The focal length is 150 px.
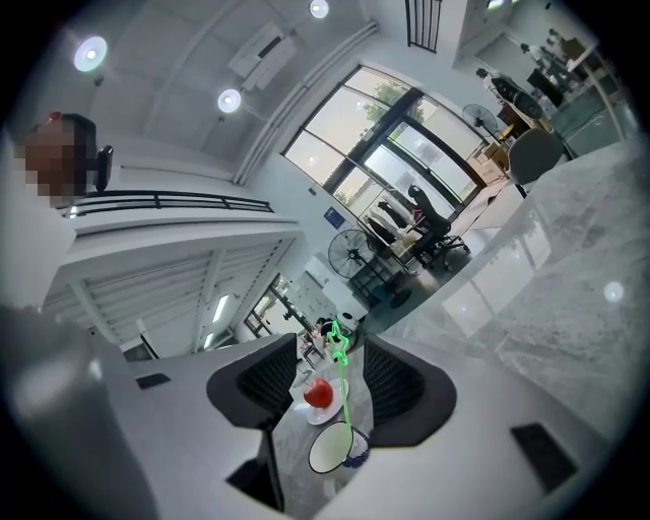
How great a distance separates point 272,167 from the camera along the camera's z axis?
3.619 m

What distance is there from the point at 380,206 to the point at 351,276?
4.924 feet

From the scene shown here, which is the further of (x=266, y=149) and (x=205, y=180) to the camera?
(x=266, y=149)

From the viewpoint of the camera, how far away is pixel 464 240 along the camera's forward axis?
70.69 inches

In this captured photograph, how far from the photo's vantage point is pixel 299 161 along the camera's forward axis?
142.38 inches

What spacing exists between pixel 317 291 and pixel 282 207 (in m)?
2.228

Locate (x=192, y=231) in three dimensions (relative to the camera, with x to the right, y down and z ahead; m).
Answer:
(-1.578, -0.319, 1.471)

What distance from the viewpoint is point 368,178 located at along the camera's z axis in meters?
3.137

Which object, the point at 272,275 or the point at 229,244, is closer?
the point at 229,244

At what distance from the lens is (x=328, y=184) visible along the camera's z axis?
3448 mm

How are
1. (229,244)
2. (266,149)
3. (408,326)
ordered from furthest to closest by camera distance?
(266,149) → (229,244) → (408,326)

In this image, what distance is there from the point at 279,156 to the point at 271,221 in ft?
6.706

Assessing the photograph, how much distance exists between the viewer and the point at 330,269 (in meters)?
3.139

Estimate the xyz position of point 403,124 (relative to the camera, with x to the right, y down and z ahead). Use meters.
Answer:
(1.760, -3.015, 2.584)

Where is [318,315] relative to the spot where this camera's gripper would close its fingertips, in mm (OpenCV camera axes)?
(-157, 1256, 3260)

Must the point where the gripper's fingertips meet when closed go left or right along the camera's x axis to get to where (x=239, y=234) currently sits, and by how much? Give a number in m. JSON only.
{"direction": "left", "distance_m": 1.244}

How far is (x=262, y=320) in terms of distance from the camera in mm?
4752

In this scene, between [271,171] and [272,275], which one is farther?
[272,275]

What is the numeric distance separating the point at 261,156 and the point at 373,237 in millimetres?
3569

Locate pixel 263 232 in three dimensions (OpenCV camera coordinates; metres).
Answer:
(-1.060, -0.442, 2.497)

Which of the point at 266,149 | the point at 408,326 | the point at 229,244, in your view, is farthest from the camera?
the point at 266,149

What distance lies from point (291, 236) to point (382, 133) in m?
3.144

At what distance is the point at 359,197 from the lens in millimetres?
3294

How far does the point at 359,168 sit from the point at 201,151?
4138 mm

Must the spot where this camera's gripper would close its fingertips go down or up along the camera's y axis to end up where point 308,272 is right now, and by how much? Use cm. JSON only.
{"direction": "down", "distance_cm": 27.2}

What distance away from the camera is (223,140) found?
3.168 meters

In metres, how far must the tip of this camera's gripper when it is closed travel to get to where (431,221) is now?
2.273
